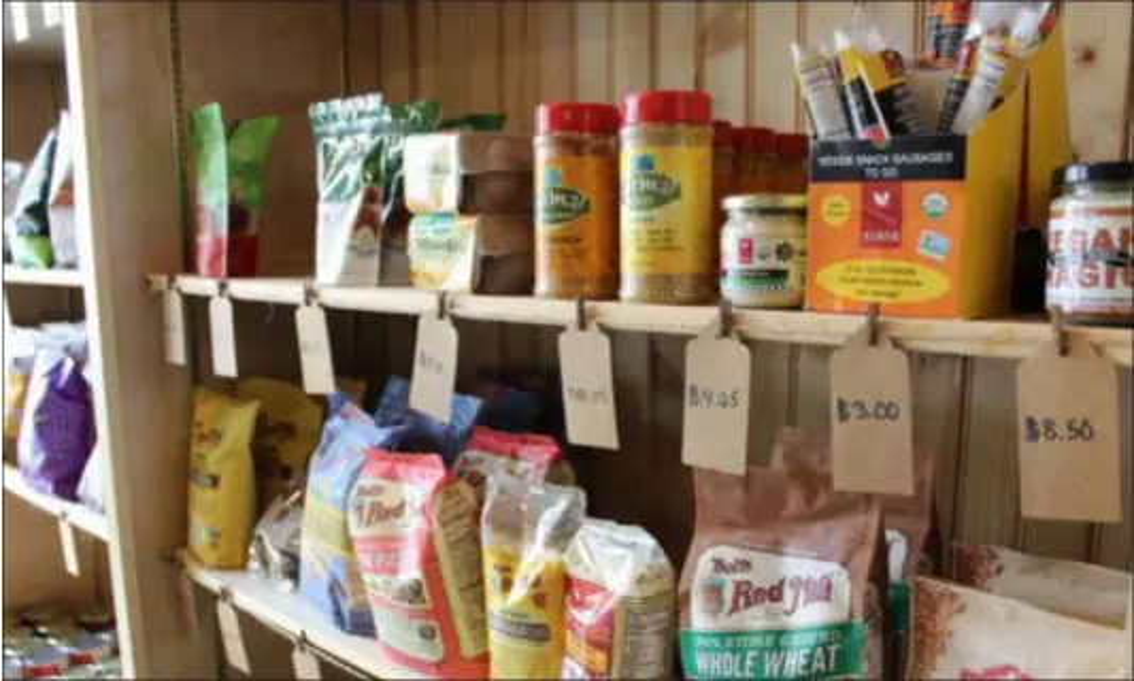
The yellow package at (x=222, y=479) lies at roughly 1.65 meters from the camera.
The purple packaged bag at (x=56, y=426) lies at roughly 1.80 meters from the camera.
The cardboard price tag at (x=1069, y=435) lies at roughly 1.03 meters from the camera.
